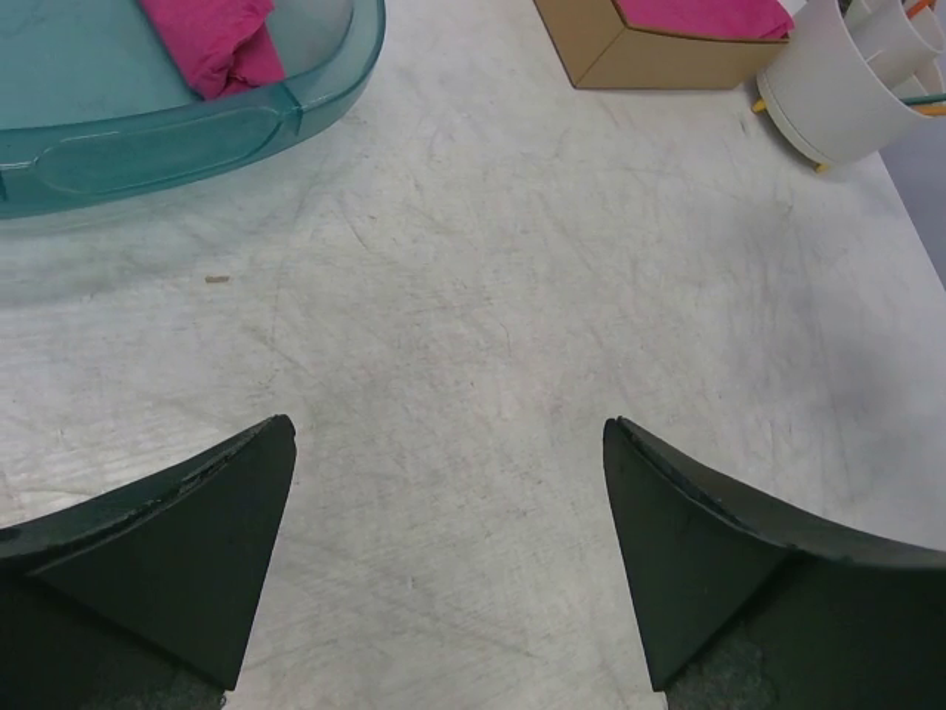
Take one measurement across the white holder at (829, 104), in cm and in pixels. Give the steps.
True size ≈ 12.3 cm
Opposite edges: (789, 42), (875, 150)
Size in pixels = sqrt((875 - 789)^2 + (150 - 42)^2) = 138 px
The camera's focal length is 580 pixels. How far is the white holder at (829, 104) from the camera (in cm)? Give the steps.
Depth = focal length * true size / size in pixels = 580 * 12.3 / 138 = 51.7 cm
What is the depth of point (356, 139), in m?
0.34
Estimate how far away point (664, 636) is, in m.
0.10
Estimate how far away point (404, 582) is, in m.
0.27
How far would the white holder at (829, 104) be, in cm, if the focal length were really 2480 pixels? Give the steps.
Depth = focal length * true size / size in pixels = 2480 * 12.3 / 138 = 221.0 cm
